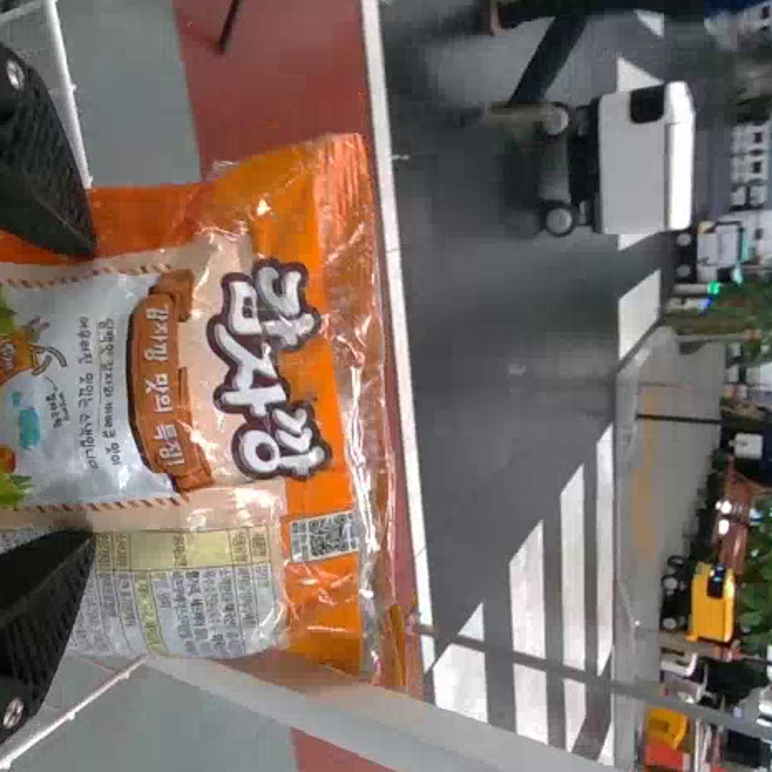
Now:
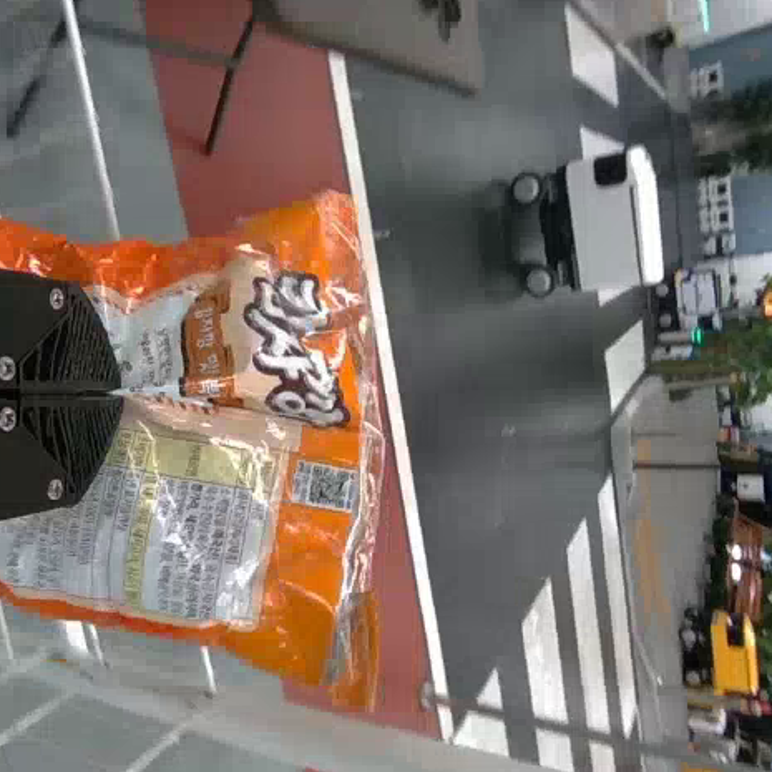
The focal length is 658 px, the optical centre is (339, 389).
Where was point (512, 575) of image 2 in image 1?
[504, 515]
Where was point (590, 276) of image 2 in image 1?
[612, 218]
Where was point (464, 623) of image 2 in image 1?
[453, 558]
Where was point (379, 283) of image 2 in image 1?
[394, 209]
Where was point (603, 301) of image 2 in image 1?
[623, 245]
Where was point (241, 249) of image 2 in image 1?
moved
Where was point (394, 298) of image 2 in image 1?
[409, 226]
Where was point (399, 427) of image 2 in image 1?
[403, 353]
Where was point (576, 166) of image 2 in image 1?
[611, 100]
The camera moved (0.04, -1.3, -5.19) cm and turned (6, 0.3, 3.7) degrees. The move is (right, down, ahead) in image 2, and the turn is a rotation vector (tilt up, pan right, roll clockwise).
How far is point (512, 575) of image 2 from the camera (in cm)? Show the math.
In image 1: (504, 515)
Lens distortion: small
With the camera's turn undone = (504, 515) rotated by (-6, -0.3, -3.7) degrees = (515, 577)
Parallax in x = 515 - 512 = 3 px, too small to triangulate
Estimated depth ≈ 342.7 cm
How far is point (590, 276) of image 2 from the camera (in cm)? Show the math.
In image 1: (612, 218)
Lens distortion: small
With the camera's turn undone = (612, 218) rotated by (-6, -0.3, -3.7) degrees = (593, 274)
Parallax in x = 593 - 590 = 3 px, too small to triangulate
Estimated depth ≈ 356.1 cm
